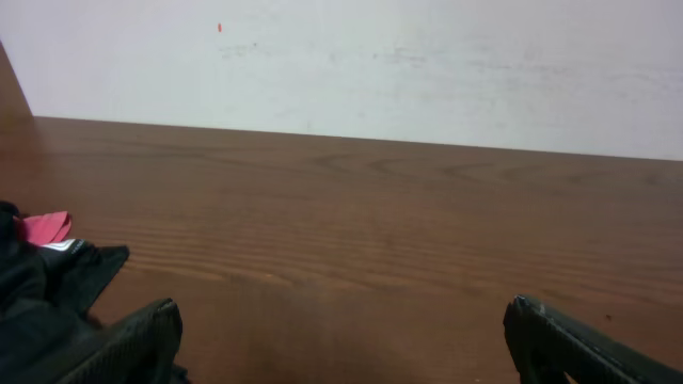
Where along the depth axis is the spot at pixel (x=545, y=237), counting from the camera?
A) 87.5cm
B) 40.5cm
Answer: B) 40.5cm
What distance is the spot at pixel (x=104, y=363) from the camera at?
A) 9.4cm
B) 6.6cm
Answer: B) 6.6cm
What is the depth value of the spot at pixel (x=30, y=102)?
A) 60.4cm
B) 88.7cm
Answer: A) 60.4cm
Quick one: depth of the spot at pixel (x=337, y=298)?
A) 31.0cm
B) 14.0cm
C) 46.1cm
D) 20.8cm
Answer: A) 31.0cm
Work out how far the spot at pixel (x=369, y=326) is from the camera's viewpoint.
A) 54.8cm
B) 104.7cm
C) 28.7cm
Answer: C) 28.7cm
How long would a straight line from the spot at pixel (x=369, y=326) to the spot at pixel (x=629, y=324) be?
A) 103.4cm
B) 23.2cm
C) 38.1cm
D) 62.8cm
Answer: B) 23.2cm
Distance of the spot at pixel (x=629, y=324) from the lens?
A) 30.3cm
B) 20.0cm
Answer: A) 30.3cm
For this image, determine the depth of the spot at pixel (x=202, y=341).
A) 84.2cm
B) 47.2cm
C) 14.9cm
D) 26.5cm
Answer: D) 26.5cm
